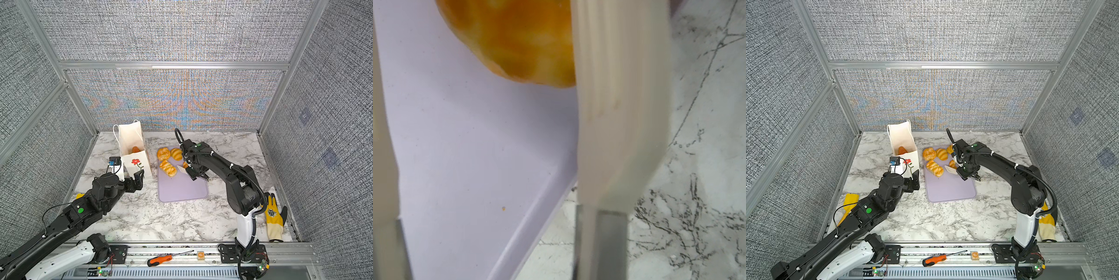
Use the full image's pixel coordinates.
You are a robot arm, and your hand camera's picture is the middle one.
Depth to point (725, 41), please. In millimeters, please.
Close to 187 mm.
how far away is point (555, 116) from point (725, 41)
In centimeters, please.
Best guess: 10.6 cm.
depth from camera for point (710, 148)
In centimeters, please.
That's 21.4 cm.
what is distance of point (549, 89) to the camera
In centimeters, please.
About 15.5 cm.
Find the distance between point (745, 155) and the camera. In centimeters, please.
Looks like 22.7 cm.
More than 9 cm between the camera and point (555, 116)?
yes
